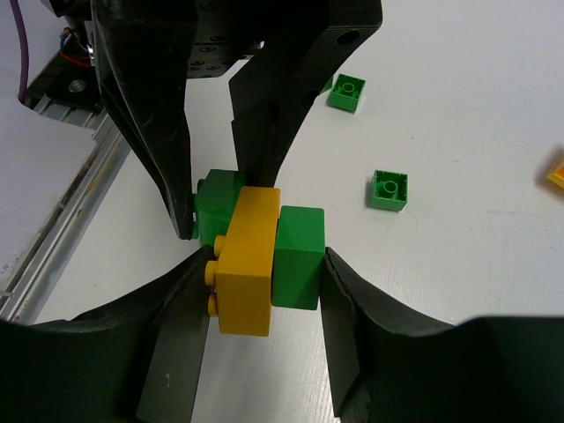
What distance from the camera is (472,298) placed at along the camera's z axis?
30.7 cm

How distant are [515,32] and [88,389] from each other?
1.931 ft

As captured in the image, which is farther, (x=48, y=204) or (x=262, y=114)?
(x=48, y=204)

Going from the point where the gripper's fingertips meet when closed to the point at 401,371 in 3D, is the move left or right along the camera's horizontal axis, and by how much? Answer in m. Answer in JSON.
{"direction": "right", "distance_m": 0.025}

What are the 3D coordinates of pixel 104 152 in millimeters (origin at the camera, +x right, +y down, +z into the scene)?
(-197, -71, 379)

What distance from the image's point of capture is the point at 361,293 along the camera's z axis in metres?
0.094

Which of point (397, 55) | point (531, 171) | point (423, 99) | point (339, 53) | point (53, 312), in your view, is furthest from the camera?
point (397, 55)

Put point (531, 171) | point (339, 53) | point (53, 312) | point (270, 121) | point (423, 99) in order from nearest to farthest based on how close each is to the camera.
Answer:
point (339, 53), point (270, 121), point (53, 312), point (531, 171), point (423, 99)

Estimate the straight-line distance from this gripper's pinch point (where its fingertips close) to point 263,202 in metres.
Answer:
0.024

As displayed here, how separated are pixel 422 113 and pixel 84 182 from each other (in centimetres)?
38.3

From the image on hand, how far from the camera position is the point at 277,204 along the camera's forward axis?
15.2cm

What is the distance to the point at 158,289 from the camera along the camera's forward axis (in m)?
0.094

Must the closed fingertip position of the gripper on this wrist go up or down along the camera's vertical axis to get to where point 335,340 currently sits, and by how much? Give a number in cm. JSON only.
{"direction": "down", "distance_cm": 1.9}

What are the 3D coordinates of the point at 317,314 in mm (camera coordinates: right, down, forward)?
(31, 86, 303)

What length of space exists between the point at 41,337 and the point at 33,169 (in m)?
0.407

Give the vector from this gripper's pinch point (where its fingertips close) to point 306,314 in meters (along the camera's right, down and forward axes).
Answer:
(0.027, 0.069, 0.154)

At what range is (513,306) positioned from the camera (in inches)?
11.94

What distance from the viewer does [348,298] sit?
8.9 centimetres

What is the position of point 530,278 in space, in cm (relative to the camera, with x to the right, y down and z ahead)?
(22.8, 5.7, 31.3)

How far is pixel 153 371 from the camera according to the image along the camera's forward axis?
0.073m

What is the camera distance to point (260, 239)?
0.132 metres

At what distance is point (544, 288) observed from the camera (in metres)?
0.309

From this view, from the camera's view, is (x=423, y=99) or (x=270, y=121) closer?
(x=270, y=121)

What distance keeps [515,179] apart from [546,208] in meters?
0.041

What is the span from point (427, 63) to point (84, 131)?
1.376ft

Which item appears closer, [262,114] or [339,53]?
[339,53]

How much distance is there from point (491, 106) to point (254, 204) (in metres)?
0.376
